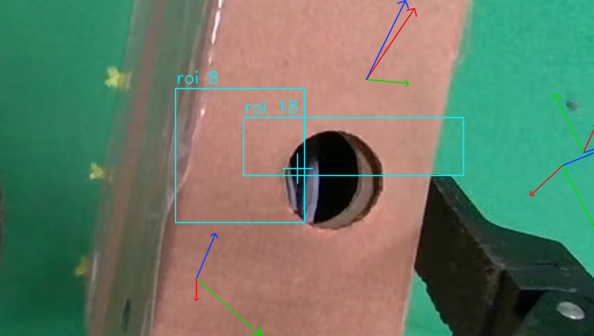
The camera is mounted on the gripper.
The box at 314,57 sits 12.4cm from the camera.
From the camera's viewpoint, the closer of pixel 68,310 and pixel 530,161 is pixel 68,310.
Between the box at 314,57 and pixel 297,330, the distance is 4.9cm.
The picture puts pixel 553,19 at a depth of 41.8cm.
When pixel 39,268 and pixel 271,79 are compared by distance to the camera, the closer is pixel 271,79.
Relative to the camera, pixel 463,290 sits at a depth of 13.4cm.
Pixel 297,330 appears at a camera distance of 12.5cm.
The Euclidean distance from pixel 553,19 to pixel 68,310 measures 32.1cm.
